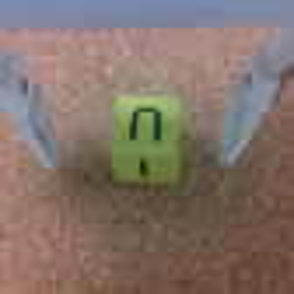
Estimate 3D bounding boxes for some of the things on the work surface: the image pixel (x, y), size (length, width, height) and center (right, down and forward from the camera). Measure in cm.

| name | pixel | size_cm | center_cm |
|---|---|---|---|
| yellow-green cube | [145, 134] | [6.3, 3.3, 4.0] | [0.2, -1.5, 20.3] |

